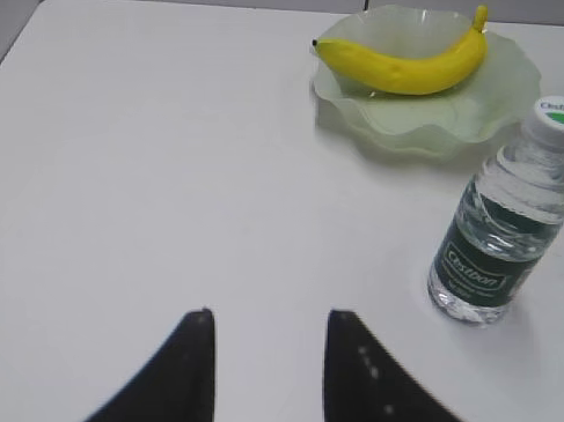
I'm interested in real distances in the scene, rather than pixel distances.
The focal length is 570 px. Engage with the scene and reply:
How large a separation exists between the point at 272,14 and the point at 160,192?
0.322m

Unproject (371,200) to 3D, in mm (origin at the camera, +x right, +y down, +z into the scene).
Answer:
(77, -9, 495)

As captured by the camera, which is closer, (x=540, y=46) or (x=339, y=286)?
(x=339, y=286)

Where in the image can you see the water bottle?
(505,226)

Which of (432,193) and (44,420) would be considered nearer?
(44,420)

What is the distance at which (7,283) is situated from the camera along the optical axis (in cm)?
41.3

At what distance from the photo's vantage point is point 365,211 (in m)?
0.487

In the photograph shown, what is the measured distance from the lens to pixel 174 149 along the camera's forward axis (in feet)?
1.714

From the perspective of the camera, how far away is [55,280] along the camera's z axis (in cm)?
41.8

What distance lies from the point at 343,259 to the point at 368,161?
0.391 feet

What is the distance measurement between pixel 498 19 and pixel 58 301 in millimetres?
604

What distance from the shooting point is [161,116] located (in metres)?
0.553

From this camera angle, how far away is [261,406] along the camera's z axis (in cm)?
36.7

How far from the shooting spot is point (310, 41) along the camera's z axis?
66.0 centimetres

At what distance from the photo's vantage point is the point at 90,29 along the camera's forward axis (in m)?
0.650

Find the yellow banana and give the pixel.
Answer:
(407,64)

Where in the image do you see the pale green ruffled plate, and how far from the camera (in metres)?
(430, 133), 0.487 metres

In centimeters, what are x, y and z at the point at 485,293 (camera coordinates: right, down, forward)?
(13.4, 5.4, 38.7)

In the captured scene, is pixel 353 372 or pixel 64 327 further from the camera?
pixel 64 327

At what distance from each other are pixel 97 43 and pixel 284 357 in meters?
0.429
